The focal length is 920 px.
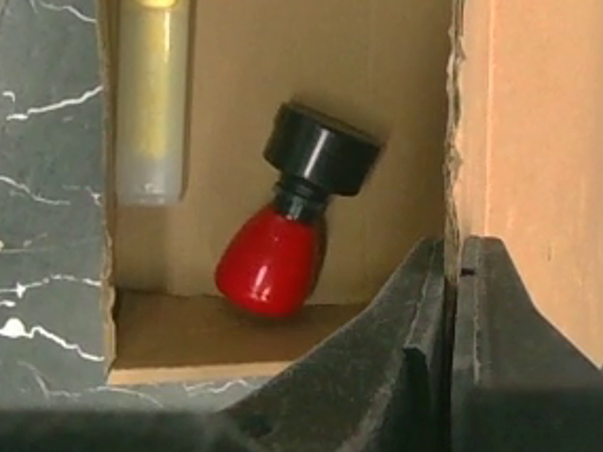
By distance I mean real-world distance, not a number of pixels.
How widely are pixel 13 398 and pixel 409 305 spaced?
30.5 centimetres

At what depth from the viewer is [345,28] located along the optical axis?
0.36m

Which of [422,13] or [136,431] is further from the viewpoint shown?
[422,13]

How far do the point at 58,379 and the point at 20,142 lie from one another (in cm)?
9.3

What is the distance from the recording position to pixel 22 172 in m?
0.37

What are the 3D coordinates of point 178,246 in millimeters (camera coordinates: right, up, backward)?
(-45, -7, -374)

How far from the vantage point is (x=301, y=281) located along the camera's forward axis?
35.9 centimetres

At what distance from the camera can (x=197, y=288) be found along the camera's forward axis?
378mm

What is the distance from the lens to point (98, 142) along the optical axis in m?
0.37

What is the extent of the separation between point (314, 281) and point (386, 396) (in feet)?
0.94

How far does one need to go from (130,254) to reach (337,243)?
7.8 centimetres

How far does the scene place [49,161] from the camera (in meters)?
0.37

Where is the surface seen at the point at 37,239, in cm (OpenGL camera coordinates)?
(-9.6, -0.4, -37.4)

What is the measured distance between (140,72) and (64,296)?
0.301 ft

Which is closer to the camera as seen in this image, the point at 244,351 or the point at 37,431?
the point at 37,431

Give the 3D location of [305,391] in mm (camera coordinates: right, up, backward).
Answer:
(1, -15, -87)

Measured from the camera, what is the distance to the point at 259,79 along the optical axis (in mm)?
364

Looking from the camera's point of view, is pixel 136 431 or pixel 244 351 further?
pixel 244 351

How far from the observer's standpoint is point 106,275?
14.41 inches

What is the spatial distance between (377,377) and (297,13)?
0.29m

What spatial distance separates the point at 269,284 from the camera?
35.4cm
